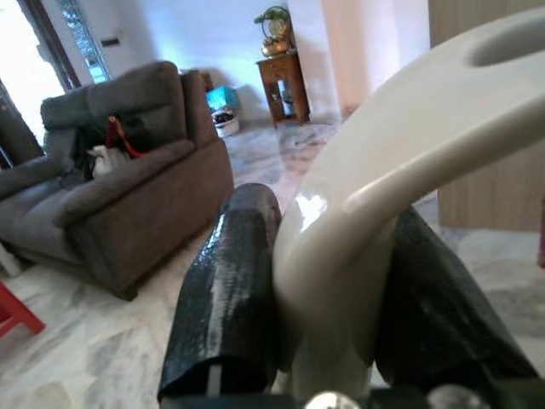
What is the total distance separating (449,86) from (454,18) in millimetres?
1109

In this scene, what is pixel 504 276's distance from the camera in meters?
1.003

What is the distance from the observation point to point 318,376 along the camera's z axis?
7.0 cm

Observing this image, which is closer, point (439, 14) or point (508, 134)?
point (508, 134)

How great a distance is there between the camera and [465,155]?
6.3cm

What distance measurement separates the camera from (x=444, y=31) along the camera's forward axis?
976mm

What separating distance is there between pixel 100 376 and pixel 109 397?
107mm

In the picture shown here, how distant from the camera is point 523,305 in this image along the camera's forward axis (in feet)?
2.992

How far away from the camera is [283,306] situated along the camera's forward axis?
0.210 ft

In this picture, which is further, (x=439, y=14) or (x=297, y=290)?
(x=439, y=14)

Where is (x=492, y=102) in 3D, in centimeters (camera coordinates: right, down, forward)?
(4.0, -1.7, 6.1)

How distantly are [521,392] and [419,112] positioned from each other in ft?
0.190

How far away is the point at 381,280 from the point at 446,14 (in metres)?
1.141

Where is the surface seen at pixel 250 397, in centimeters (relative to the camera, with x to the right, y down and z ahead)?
(-0.4, 4.1, 7.1)

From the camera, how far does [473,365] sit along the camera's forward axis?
6.7cm

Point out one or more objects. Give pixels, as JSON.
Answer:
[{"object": "wooden side table", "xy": [281, 80]}]

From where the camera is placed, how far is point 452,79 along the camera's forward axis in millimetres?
74
